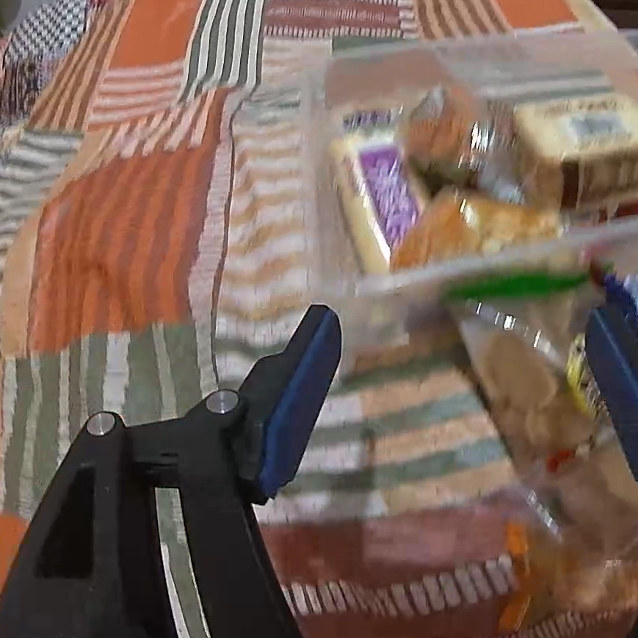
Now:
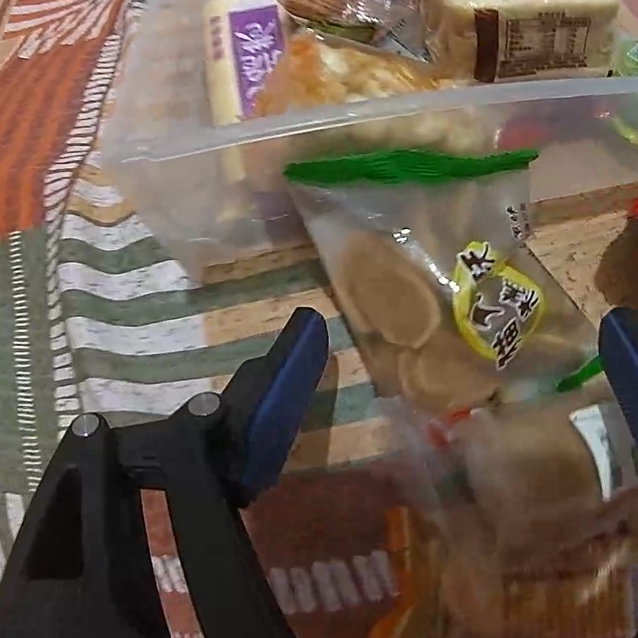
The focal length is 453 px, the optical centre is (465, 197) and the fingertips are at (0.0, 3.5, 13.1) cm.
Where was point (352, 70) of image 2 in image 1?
[483, 220]
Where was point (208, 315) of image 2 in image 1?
[362, 394]
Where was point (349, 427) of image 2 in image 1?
[482, 469]
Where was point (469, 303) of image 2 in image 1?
[578, 377]
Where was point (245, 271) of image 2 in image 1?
[389, 359]
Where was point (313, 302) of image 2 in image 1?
[449, 380]
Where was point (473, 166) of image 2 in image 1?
[569, 280]
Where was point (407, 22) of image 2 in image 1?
[504, 160]
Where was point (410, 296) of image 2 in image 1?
[535, 374]
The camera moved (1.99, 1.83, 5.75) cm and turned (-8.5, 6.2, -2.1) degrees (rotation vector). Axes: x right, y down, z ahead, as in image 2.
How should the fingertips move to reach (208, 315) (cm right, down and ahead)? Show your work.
Match in image 1: (362, 394)
Lens distortion: too large to triangulate
Depth by eye ≈ 13.8 cm
Right of the camera ≈ -9.2 cm
Down from the camera ≈ 4.2 cm
Offset = (right, down, depth) − fingertips = (-9.2, 4.2, 13.8) − (0.0, 3.5, 13.1) = (-9.2, 0.7, 0.7) cm
Would closing now pinch that exact spot? no
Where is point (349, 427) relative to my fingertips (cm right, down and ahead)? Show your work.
Match in image 1: (482, 469)
Lens distortion: too large to triangulate
Depth by eye ≈ 12.3 cm
Right of the camera ≈ -3.6 cm
Down from the camera ≈ 7.1 cm
Offset = (right, down, depth) − fingertips = (-3.6, 7.1, 12.3) − (0.0, 3.5, 13.1) = (-3.6, 3.6, -0.8) cm
Would closing now pinch that exact spot? no
